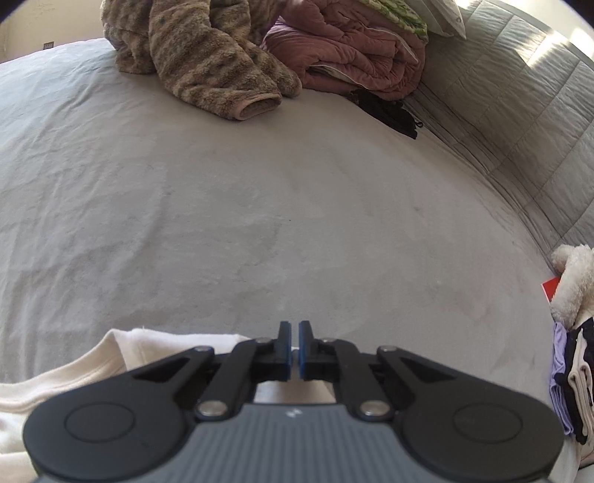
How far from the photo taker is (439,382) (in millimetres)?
71

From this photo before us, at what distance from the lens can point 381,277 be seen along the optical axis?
0.854 ft

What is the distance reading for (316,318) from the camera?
0.21 m

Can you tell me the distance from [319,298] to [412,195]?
0.917 feet

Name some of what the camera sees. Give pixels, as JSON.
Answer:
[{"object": "grey quilted spread", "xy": [520, 111]}, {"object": "cream plush", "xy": [573, 282]}]

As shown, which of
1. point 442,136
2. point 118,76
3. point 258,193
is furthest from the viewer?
point 442,136

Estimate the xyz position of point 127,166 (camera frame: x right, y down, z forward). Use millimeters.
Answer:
(-171, -98, 236)

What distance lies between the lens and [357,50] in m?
0.57

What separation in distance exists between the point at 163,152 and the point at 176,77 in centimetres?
19.4

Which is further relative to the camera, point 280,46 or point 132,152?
point 280,46

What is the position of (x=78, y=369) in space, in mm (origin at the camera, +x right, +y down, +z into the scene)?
(-125, 62, 116)

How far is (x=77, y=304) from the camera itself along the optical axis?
14.5 centimetres

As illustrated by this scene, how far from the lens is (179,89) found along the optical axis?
13.53 inches

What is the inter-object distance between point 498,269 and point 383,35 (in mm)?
674

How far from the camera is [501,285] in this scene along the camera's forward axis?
1.151 feet

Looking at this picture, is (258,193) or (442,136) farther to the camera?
(442,136)

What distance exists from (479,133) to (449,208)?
47.1cm

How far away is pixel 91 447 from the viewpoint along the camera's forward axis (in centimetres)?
3.7
